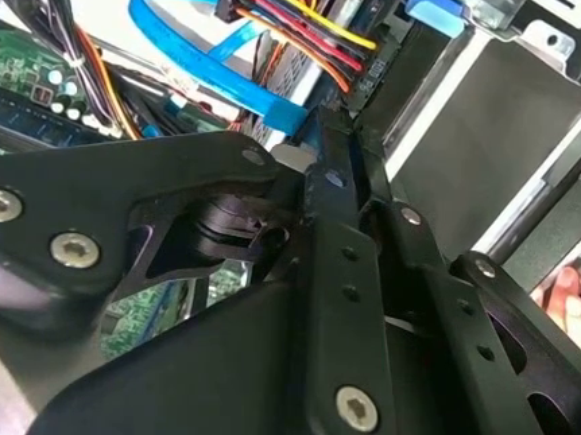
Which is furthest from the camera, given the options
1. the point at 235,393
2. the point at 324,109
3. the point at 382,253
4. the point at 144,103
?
the point at 144,103

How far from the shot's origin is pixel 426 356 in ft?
0.291

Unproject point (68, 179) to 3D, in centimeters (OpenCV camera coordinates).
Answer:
(-3.4, -0.6, 8.1)

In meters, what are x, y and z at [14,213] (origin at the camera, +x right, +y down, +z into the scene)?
(-0.037, -0.001, 0.072)

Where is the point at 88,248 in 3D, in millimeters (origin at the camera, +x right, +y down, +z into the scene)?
(-27, 4, 73)

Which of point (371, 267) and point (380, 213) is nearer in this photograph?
point (371, 267)

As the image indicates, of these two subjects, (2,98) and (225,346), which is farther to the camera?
(2,98)

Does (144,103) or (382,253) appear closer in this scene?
(382,253)

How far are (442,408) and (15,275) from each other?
0.200 feet

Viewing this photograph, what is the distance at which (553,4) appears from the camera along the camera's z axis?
139 mm

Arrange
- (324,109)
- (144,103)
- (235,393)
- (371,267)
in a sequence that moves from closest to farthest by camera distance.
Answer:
(235,393), (371,267), (324,109), (144,103)

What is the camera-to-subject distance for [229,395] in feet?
0.221

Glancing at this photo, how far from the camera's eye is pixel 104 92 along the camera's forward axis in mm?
248

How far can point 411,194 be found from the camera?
0.291m

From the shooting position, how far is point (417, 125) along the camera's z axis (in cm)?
17.3

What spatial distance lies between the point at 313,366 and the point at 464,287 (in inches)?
1.70

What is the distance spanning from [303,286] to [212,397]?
2.4cm

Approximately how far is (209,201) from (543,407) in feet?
0.245

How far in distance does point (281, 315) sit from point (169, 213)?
0.029 m

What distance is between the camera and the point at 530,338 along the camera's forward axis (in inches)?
4.14

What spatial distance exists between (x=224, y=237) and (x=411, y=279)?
4.0 centimetres

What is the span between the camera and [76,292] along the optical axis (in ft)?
0.222

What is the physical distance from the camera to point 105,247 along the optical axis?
0.074m
